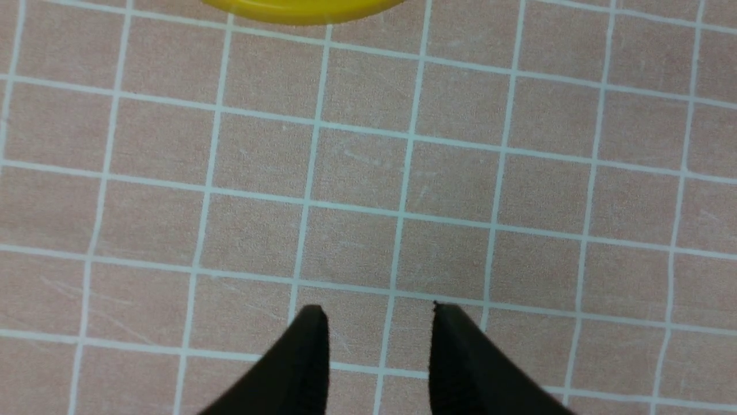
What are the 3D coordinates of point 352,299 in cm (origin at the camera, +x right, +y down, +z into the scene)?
(-0.9, 4.2, 25.4)

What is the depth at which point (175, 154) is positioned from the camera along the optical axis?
0.25 meters

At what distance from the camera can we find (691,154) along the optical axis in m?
0.27

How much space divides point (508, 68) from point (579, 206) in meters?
0.08

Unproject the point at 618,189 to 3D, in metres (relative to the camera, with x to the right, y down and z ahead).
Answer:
(0.127, -0.013, 0.270)

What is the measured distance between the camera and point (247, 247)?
249 millimetres

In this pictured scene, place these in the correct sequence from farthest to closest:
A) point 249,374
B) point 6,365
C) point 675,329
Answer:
point 675,329 > point 6,365 > point 249,374

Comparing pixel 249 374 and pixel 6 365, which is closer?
pixel 249 374

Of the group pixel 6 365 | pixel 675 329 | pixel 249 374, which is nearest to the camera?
pixel 249 374

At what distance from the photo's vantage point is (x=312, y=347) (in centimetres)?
9.3

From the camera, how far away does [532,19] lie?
0.27 meters

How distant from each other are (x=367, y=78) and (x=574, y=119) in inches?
4.28

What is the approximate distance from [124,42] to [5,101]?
0.195 feet

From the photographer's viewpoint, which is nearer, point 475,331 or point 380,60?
point 475,331

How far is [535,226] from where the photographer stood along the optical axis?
0.869 feet

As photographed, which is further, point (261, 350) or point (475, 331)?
point (261, 350)

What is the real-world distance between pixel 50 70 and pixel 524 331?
25.9cm

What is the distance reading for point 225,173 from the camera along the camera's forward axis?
0.816ft

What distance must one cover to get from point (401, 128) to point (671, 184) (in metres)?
0.14

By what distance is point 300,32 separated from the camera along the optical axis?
0.25 metres

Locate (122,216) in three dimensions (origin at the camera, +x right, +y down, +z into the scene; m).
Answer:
(-0.116, 0.001, 0.243)

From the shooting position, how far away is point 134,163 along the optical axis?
244mm

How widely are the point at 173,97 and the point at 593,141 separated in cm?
21.0
